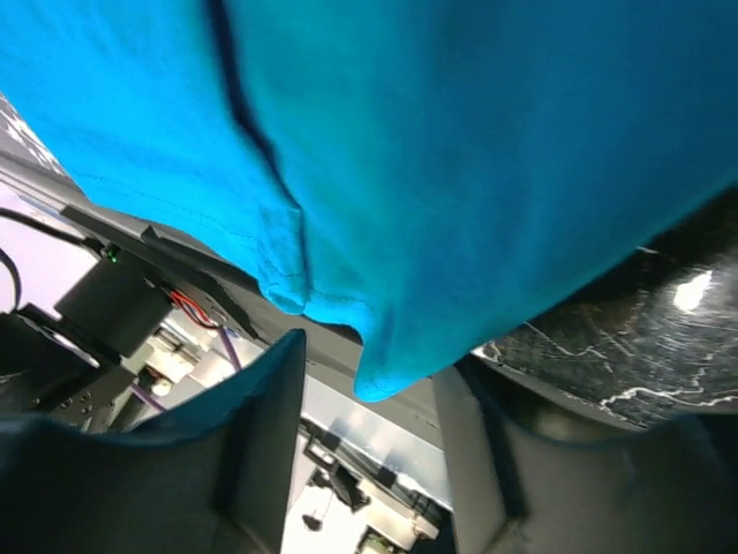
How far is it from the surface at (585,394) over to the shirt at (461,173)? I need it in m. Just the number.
0.083
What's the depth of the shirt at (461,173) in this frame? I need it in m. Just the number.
0.078
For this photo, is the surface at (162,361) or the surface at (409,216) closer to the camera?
surface at (409,216)
